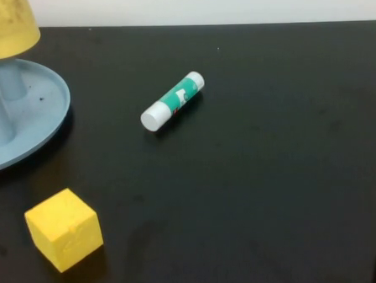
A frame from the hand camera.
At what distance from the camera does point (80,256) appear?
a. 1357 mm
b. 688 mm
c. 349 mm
c. 349 mm
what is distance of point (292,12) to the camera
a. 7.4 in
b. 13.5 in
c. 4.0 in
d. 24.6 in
d. 24.6 in
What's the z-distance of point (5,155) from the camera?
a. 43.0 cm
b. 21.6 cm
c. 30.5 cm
a. 43.0 cm
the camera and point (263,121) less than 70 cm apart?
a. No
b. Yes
b. Yes
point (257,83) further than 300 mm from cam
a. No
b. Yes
b. Yes
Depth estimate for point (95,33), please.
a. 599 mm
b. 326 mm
a. 599 mm
